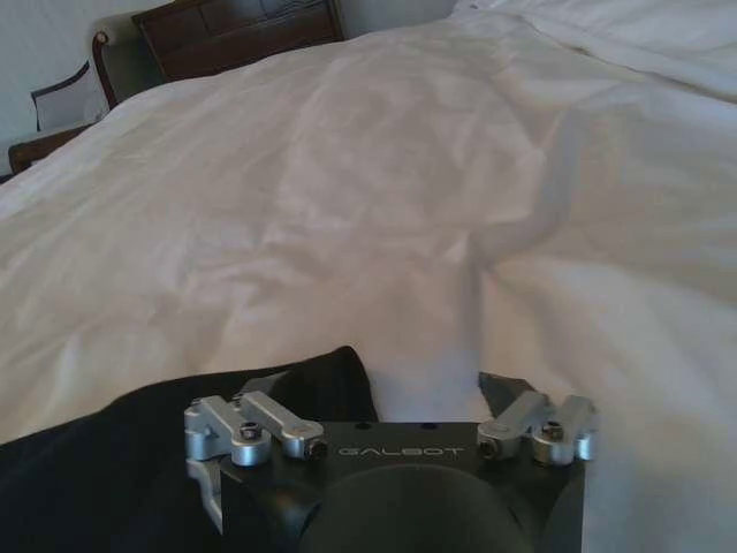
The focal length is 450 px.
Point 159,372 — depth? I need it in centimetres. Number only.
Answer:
28.0
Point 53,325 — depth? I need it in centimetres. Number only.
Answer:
36.6
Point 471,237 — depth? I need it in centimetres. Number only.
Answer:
29.8
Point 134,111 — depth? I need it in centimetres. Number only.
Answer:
109.2
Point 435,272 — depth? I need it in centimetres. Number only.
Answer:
27.3
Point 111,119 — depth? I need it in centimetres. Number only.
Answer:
113.0
